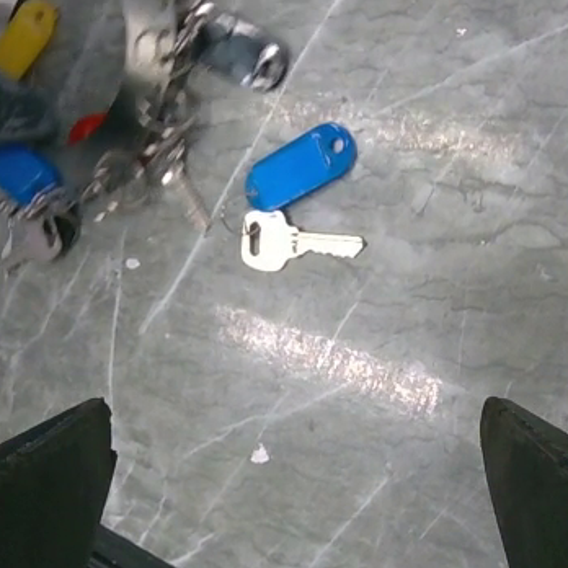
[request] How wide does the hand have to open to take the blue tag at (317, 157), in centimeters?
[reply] Maybe 2.1 cm.
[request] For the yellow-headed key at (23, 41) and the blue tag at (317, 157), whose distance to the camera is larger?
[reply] I'd go with the yellow-headed key.
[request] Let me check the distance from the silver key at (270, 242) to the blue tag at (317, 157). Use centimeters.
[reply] Roughly 3.9 cm.
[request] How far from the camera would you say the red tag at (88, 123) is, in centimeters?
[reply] Approximately 29.8 cm.
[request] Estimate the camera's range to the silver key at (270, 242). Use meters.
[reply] 0.262 m from the camera.
